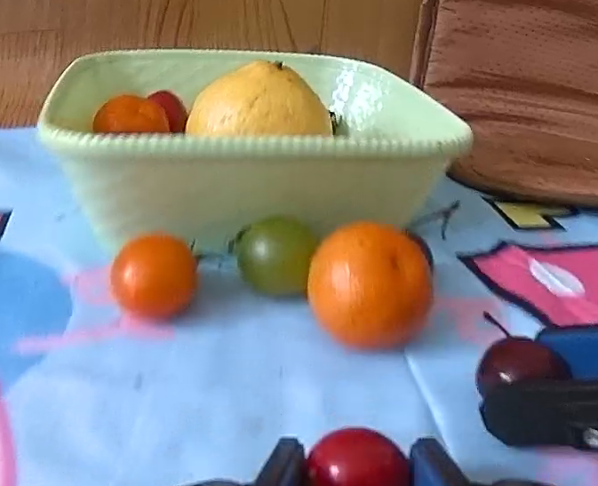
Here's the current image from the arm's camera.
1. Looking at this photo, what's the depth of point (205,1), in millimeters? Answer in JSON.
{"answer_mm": 416}
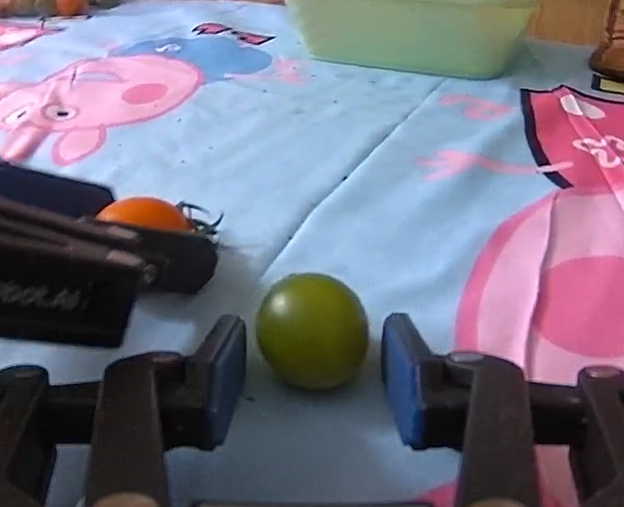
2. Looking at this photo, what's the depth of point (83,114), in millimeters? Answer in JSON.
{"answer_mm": 317}
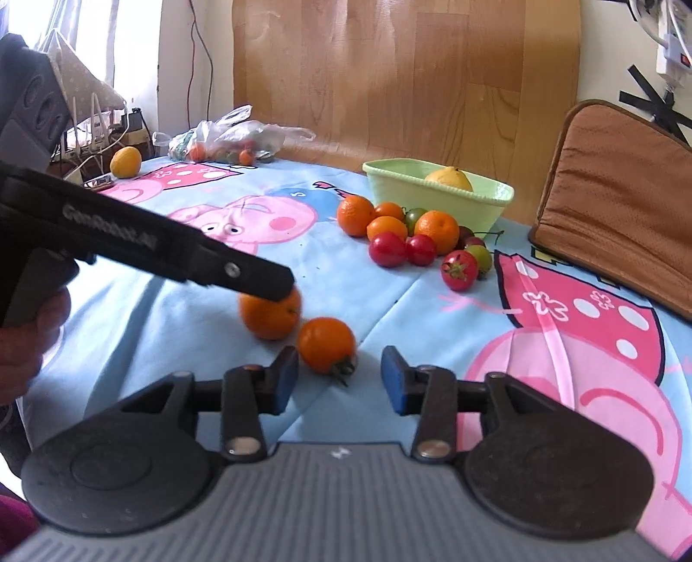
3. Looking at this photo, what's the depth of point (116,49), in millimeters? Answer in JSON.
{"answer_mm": 682}
